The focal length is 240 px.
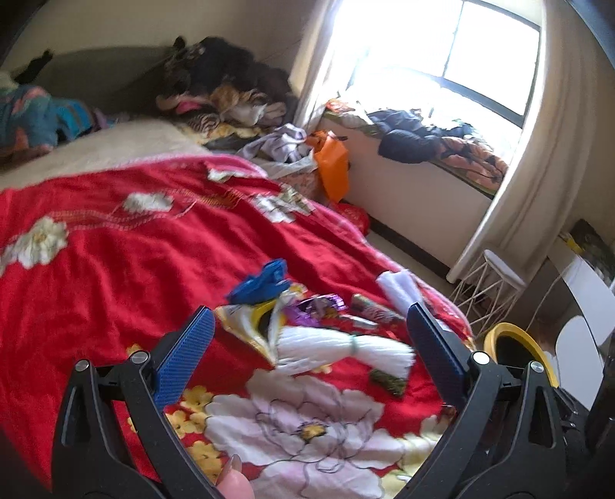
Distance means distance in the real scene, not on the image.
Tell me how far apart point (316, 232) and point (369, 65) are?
2.44m

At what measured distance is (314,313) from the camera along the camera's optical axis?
0.826ft

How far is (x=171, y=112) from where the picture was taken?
1231 millimetres

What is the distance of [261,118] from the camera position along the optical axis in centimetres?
151.2

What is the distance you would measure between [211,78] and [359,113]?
3.662 feet

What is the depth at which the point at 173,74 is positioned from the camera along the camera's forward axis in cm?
105.6

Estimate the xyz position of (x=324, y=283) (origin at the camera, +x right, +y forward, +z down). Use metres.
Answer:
(0.022, 0.312, 0.052)

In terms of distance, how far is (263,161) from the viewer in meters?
1.35

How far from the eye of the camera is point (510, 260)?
3.083 ft

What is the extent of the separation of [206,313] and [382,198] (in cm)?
163.7

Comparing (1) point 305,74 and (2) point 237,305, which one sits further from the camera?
(1) point 305,74

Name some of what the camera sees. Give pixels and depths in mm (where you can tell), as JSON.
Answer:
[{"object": "red floral blanket", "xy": [115, 260], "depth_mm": 230}, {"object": "window", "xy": [480, 61]}]

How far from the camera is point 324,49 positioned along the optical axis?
1.31 meters

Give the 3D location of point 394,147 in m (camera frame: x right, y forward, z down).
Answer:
(0.565, 1.369, -0.629)

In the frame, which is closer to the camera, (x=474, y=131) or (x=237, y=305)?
(x=237, y=305)

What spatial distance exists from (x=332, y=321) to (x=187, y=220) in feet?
0.91

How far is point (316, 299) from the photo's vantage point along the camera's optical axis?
26.1 cm

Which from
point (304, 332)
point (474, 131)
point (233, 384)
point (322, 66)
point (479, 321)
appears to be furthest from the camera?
point (322, 66)
